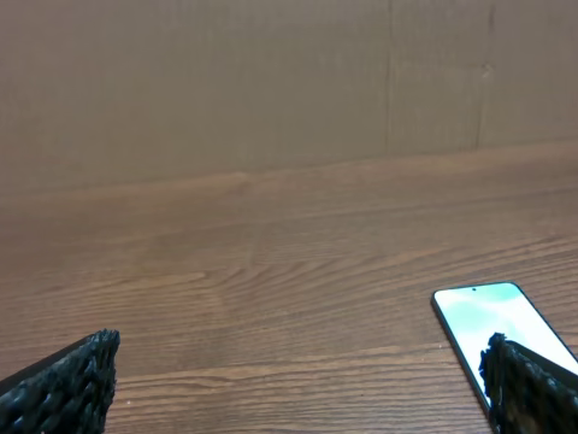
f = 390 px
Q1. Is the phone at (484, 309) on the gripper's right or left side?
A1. right

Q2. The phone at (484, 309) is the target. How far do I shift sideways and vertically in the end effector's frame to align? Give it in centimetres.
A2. right by 14.7 / down by 13.3

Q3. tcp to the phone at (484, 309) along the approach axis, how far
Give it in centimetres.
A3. 18.1

